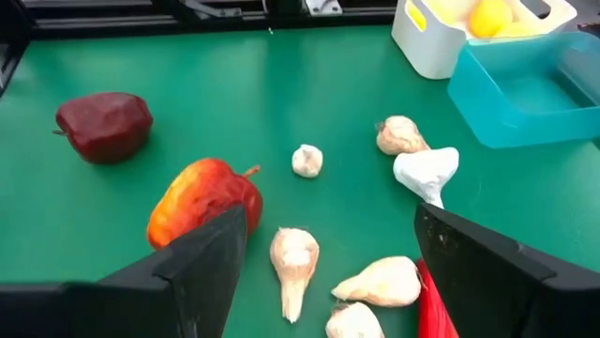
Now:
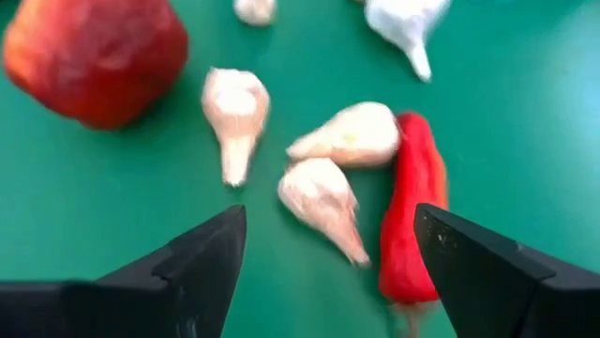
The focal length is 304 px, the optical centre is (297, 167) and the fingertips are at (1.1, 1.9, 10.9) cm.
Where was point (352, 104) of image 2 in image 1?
[384, 257]
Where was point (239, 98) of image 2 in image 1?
[299, 255]
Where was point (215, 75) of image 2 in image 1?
[282, 235]
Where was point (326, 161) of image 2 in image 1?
[364, 307]
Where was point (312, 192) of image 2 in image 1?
[353, 337]
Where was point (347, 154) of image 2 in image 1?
[379, 300]
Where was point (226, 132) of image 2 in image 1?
[287, 276]
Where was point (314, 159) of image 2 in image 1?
[354, 304]
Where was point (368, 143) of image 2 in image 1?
[396, 294]
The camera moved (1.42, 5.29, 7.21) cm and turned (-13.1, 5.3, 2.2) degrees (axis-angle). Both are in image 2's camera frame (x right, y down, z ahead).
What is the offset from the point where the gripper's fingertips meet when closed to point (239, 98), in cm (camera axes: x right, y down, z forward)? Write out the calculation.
Same point in image 1: (299, 255)
Lens distortion: small
With the camera's turn undone = (299, 255) rotated by (13.1, -5.3, -2.2) degrees = (273, 184)
Disparity in y = 184 - 98 = 86 px
Pixels from centre = 184 - 167 = 17 px
Depth = (focal length * move down - pixels from centre * move ahead) / disparity = (304 * 5.29 - 17 * 7.21) / 86 = (1608.16 - 122.57) / 86 = 1485.59 / 86 = 17.3 cm
Right of the camera = (x - centre x) * depth / focal length = (239 - 297) * 17.3 / 304 = -3.3 cm
Down from the camera = (y - centre y) * depth / focal length = (98 - 167) * 17.3 / 304 = -3.9 cm
Offset = (right, down, depth) - fingertips = (-3.3, -3.9, 17.3) - (1.1, 1.9, 10.9) = (-4.4, -5.8, 6.4) cm
Between the fingers? no
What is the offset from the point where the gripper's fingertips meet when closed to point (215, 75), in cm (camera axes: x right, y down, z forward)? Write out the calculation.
Same point in image 1: (282, 235)
Lens distortion: small
With the camera's turn undone = (282, 235) rotated by (13.1, -5.3, -2.2) degrees = (255, 166)
Disparity in y = 166 - 75 = 91 px
Pixels from centre = 166 - 167 = -1 px
Depth = (focal length * move down - pixels from centre * move ahead) / disparity = (304 * 5.29 - (-1) * 7.21) / 91 = (1608.16 - (-7.21)) / 91 = 1615.37 / 91 = 17.8 cm
Right of the camera = (x - centre x) * depth / focal length = (215 - 297) * 17.8 / 304 = -4.8 cm
Down from the camera = (y - centre y) * depth / focal length = (75 - 167) * 17.8 / 304 = -5.4 cm
Offset = (right, down, depth) - fingertips = (-4.8, -5.4, 17.8) - (1.1, 1.9, 10.9) = (-5.9, -7.3, 6.9) cm
Between the fingers? no
